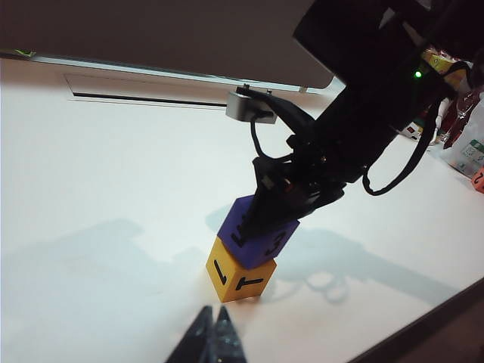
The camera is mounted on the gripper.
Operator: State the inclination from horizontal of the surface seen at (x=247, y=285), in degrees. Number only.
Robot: 89
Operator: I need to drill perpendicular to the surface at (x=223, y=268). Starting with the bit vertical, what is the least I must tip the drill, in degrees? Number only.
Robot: 89
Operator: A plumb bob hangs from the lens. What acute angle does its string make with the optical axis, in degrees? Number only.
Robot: 58
